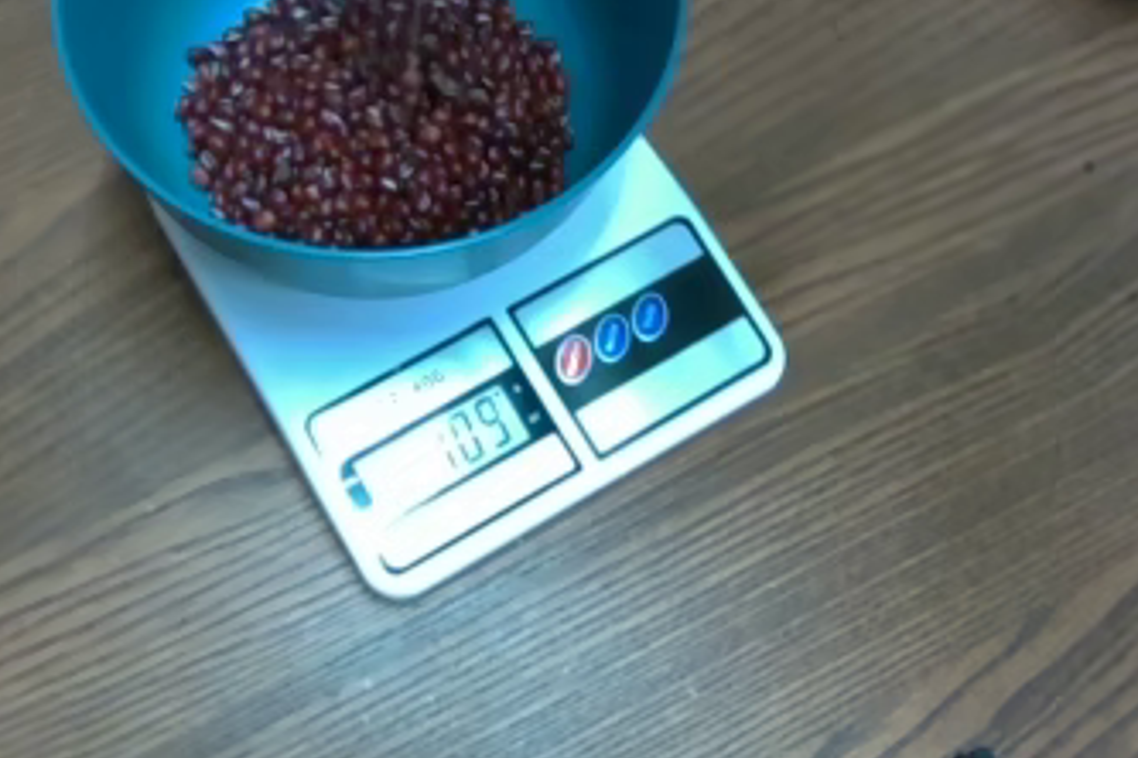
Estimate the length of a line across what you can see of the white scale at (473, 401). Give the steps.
Physical span ≈ 15.3 cm
Opposite edges: (272, 412), (679, 181)
Span in the image = √((679 − 272)² + (412 − 181)²) = 468 px
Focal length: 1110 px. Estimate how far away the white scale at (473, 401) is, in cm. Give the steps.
Distance = focal length × physical span / span in the image = 1110 × 15.3 / 468 = 36.3 cm
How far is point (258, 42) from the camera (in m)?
0.350
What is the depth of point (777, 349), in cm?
35.5
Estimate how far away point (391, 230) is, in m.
0.322
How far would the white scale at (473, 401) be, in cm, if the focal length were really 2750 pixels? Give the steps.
Distance = focal length × physical span / span in the image = 2750 × 15.3 / 468 = 89.9 cm
